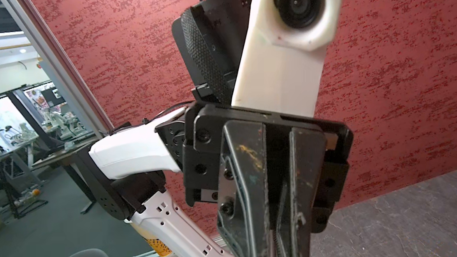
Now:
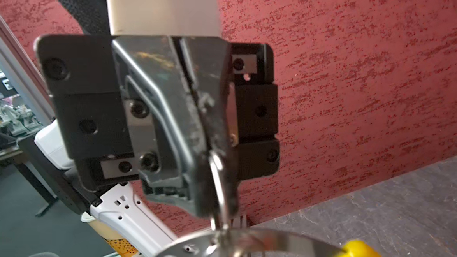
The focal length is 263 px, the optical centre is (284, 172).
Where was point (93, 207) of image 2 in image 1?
[137, 214]
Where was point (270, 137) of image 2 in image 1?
moved
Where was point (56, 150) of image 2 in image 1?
[112, 163]
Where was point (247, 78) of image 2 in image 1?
moved
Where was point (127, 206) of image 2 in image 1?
[167, 212]
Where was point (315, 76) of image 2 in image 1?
[338, 84]
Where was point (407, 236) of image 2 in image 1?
[431, 243]
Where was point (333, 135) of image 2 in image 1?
[357, 141]
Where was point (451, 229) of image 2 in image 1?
out of view
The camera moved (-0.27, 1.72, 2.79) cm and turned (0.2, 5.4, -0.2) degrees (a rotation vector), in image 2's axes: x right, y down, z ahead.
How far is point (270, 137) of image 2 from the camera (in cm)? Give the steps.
Match in image 1: it moved, so can't triangulate
Depth by eye ≈ 15.4 cm
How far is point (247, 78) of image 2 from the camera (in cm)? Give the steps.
Match in image 1: it moved, so can't triangulate
Depth by eye ≈ 14.7 cm
